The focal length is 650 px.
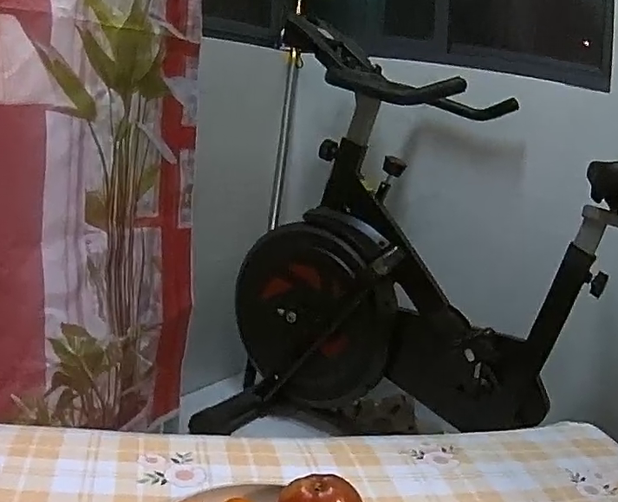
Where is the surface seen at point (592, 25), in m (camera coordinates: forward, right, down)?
(1.498, 0.753, -0.601)

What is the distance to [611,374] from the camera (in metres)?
1.474

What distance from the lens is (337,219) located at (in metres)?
1.549

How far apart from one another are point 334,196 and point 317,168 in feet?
1.114

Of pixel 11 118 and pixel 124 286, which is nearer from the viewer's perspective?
pixel 11 118

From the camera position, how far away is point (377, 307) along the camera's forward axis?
1.508m

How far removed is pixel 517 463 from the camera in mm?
654

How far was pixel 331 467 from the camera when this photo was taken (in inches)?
23.53

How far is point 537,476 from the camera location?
0.630 m

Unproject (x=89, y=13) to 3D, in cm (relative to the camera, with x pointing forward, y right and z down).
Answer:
(86.5, -29.6, -35.8)

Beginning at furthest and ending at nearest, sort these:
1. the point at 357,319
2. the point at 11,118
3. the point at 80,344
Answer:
the point at 357,319
the point at 80,344
the point at 11,118

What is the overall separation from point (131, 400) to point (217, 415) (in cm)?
54.9

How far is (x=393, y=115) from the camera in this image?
1751 mm

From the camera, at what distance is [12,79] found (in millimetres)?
750

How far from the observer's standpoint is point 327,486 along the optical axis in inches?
18.00

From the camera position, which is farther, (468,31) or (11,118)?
(468,31)

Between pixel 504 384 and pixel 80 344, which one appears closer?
pixel 80 344

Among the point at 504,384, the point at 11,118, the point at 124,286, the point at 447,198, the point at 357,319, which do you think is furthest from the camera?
the point at 447,198

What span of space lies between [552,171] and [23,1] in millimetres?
1234

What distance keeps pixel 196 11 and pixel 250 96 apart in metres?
0.676

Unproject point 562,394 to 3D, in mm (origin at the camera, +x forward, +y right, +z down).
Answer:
(1546, 663, 329)

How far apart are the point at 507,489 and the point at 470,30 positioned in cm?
142.7

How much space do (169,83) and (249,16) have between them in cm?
92.3
